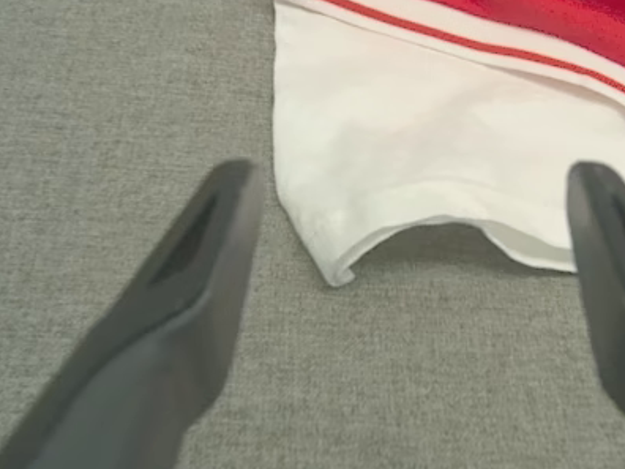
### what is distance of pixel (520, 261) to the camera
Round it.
21 cm

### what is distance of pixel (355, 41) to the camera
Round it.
26 cm

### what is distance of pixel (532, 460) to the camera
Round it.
19 cm

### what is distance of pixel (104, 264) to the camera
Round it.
20 cm

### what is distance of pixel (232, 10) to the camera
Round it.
27 cm

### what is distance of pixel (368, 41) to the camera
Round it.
26 cm

